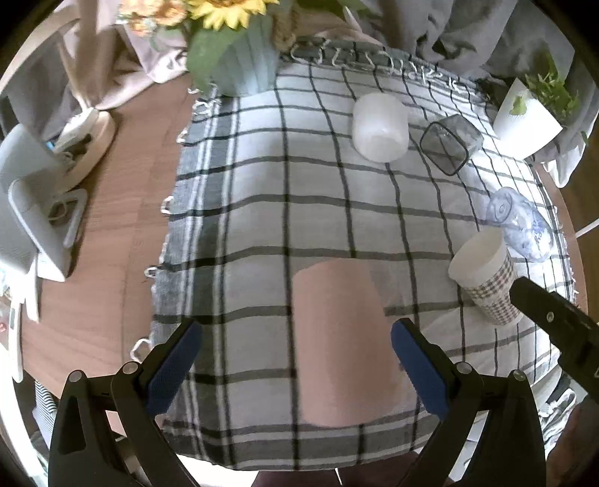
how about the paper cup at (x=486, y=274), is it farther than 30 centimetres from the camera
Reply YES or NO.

NO.

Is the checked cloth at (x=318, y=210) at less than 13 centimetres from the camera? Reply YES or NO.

NO.

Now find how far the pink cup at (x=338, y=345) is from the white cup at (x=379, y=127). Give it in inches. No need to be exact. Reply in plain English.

A string stretched from the white cup at (x=379, y=127) to the pink cup at (x=338, y=345) would measure 8 inches.

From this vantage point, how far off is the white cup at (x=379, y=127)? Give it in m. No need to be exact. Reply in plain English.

The distance between the lens and the white cup at (x=379, y=127) is 0.20 metres.

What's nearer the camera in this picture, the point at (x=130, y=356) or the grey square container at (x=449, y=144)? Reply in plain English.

Looking at the point at (x=130, y=356) and the grey square container at (x=449, y=144), what sits nearer the lens is the point at (x=130, y=356).

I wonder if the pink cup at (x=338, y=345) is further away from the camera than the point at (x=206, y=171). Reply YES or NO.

NO.

